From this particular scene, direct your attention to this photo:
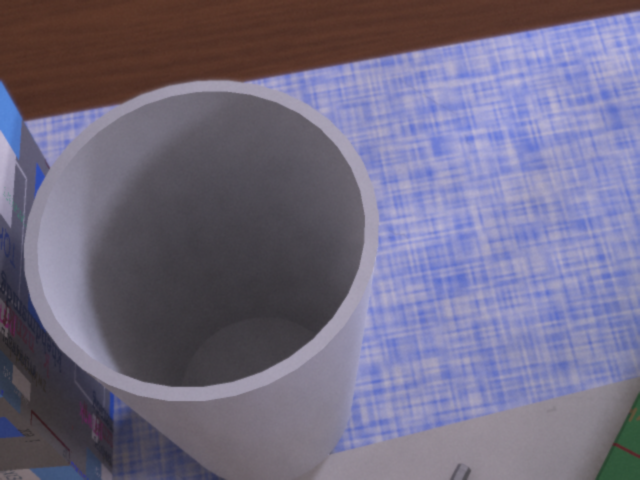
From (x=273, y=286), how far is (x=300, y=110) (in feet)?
0.294

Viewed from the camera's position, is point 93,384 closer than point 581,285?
Yes

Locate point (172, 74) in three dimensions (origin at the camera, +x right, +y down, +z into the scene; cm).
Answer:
(-16.4, -18.4, 131.4)

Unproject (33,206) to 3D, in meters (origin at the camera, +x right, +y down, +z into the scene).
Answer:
(-0.063, -0.007, 0.261)

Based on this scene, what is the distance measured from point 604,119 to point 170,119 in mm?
172

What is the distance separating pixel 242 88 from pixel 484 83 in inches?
5.90

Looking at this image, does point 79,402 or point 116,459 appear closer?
point 79,402

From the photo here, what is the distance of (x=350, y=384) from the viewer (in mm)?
304

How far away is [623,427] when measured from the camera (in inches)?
11.93

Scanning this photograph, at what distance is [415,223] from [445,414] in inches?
2.53

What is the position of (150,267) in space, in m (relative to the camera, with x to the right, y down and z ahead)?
(-0.045, 0.007, 0.315)

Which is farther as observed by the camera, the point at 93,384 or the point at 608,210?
the point at 608,210

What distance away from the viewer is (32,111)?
1307 mm

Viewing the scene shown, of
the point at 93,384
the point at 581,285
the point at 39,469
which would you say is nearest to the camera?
the point at 39,469

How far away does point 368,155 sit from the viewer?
0.391 metres

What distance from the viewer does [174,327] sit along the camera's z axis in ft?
1.117

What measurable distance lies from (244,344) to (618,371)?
11.2 centimetres

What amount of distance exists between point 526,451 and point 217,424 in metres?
0.117

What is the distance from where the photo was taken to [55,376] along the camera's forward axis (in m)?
0.298

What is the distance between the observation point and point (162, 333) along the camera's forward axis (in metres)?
0.335

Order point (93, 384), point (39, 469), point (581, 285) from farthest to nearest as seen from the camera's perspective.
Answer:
point (581, 285) → point (93, 384) → point (39, 469)

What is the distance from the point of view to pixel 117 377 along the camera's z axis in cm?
24.2

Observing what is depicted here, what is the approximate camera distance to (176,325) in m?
0.341
